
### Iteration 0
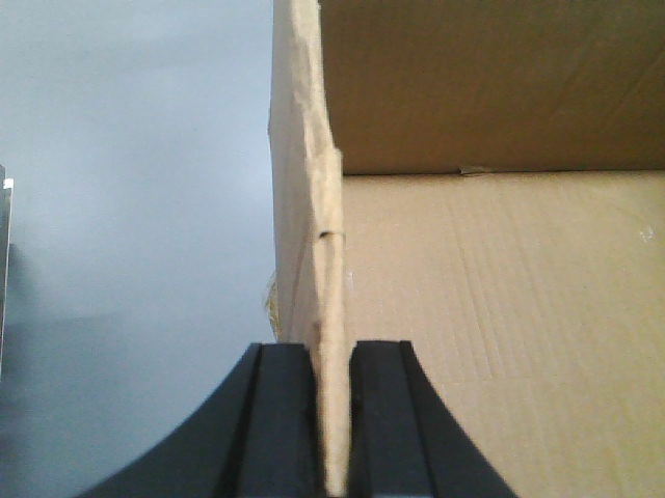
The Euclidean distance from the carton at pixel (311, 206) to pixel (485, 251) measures 25 cm.
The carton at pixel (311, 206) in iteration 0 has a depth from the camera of 11 cm.

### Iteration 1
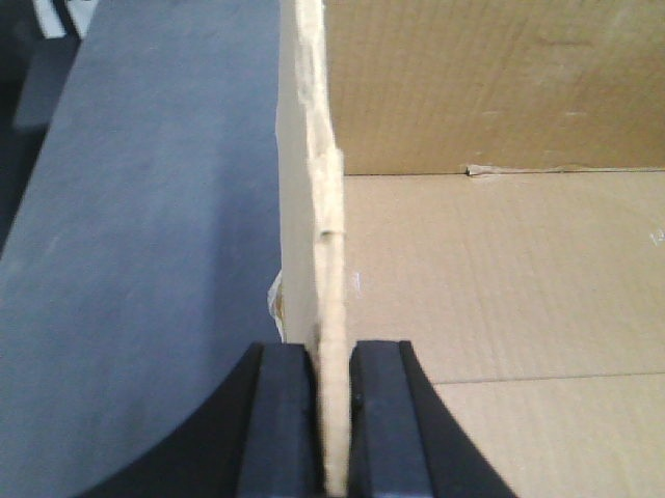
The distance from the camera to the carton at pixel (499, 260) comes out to 33 cm.
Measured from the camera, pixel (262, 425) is 8 cm away.
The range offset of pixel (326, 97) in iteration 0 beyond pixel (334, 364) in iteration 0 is 21 cm.
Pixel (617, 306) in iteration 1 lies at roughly 32 cm from the camera.
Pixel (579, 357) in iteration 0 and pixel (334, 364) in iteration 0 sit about 26 cm from each other.
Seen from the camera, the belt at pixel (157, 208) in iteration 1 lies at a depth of 54 cm.
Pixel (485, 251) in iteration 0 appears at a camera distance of 34 cm.
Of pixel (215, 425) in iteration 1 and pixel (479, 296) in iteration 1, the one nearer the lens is pixel (215, 425) in iteration 1.
